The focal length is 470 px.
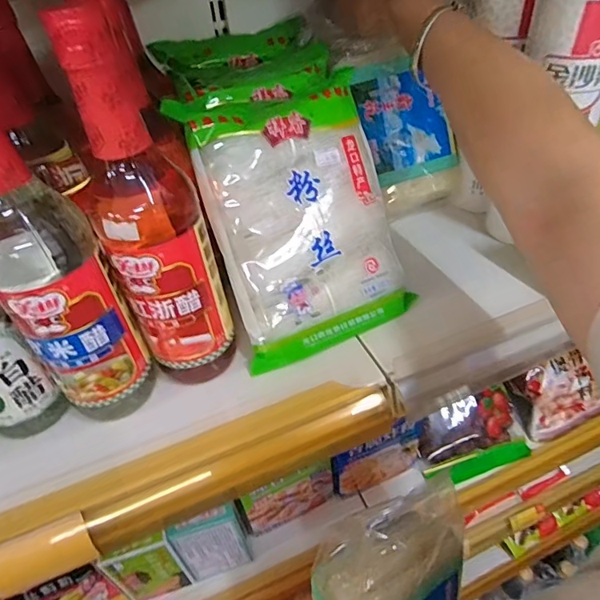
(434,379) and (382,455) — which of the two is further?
(382,455)

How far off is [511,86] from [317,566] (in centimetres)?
34.5

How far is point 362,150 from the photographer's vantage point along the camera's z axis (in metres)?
0.376

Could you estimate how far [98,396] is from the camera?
1.070 ft

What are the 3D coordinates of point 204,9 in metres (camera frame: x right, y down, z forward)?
(-0.095, -0.288, 0.461)

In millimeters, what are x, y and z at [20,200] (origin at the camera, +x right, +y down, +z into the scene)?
(-152, -54, 254)

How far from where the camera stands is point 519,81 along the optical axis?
0.888ft

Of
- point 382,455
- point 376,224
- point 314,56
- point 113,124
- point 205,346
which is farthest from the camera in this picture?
point 382,455

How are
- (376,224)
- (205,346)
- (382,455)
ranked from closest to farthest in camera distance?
(205,346) < (376,224) < (382,455)

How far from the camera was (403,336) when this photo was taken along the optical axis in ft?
1.259

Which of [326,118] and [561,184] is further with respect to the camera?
[326,118]

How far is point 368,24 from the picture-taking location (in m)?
0.383

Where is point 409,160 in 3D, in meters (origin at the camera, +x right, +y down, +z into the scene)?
(0.108, -0.138, 0.460)

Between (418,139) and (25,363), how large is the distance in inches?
15.41

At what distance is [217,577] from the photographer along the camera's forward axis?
0.516 metres

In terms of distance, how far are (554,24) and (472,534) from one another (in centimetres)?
67.2

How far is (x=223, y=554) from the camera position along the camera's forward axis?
1.597 ft

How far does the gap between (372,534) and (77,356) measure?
231 millimetres

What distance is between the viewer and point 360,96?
17.21 inches

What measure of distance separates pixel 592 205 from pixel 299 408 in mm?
306

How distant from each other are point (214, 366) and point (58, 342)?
0.413 ft

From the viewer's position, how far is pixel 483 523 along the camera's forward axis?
71.7 centimetres
